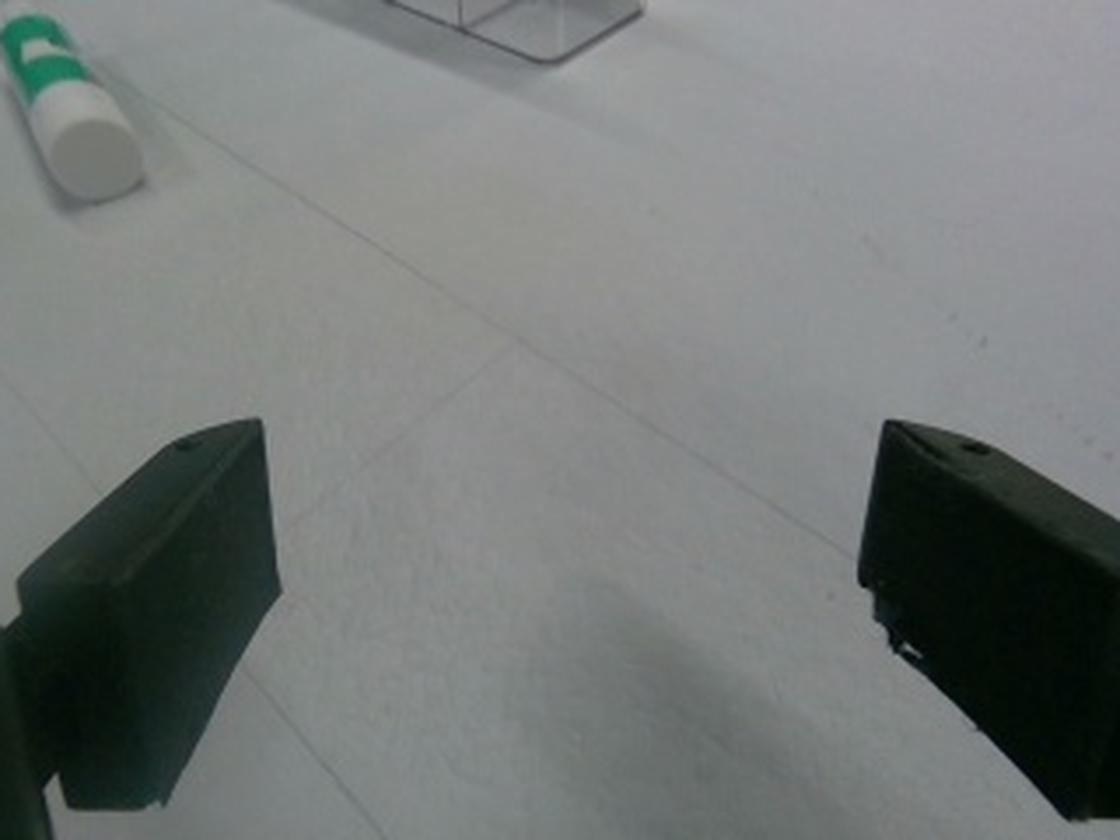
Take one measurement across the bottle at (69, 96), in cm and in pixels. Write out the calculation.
Physical size ≈ 2.1 cm
Edge pixels: (30, 116), (96, 84)
Size in the image = √((96 - 30)² + (116 - 84)²) = 73 px
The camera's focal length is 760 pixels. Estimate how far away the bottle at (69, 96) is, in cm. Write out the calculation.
Distance from the camera = focal length × physical size / size in the image = 760 × 2.1 / 73 = 21.9 cm
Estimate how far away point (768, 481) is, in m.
0.16
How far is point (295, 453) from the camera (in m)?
0.17
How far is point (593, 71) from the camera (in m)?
0.26
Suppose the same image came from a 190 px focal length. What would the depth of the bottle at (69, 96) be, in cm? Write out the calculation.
Distance from the camera = focal length × physical size / size in the image = 190 × 2.1 / 73 = 5.5 cm
